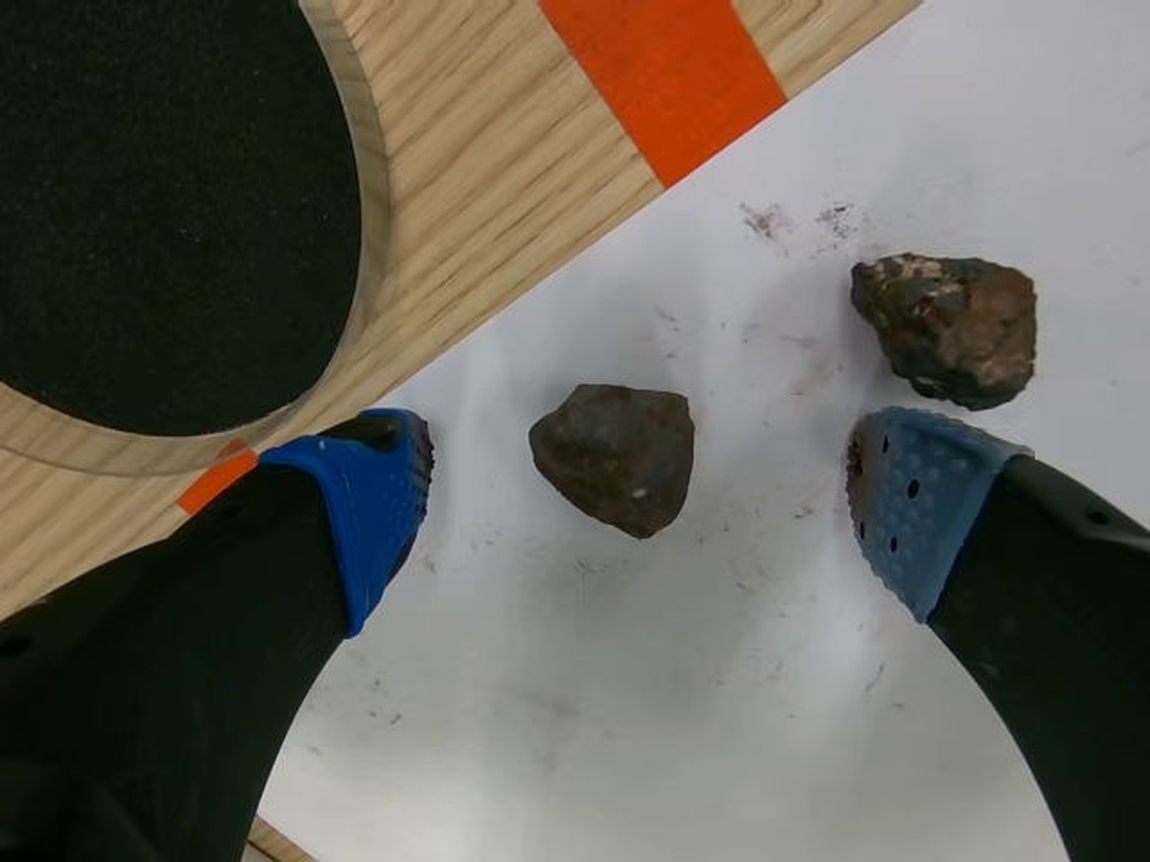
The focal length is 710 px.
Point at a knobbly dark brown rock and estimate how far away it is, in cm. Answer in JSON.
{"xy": [946, 322], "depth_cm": 8.7}
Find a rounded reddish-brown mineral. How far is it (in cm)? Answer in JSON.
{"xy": [613, 460], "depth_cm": 9.9}
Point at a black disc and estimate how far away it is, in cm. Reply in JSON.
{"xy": [162, 200], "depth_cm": 10.3}
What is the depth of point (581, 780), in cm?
15.2
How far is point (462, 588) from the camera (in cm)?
13.3
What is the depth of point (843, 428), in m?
0.114
